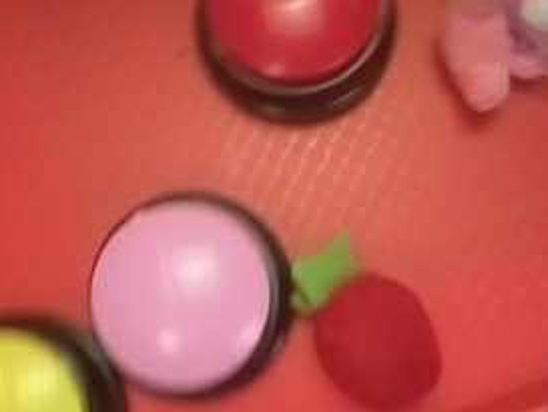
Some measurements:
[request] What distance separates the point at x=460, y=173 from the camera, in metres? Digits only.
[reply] 0.292
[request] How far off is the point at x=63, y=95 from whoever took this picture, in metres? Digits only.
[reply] 0.310
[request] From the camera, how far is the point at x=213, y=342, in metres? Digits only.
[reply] 0.260
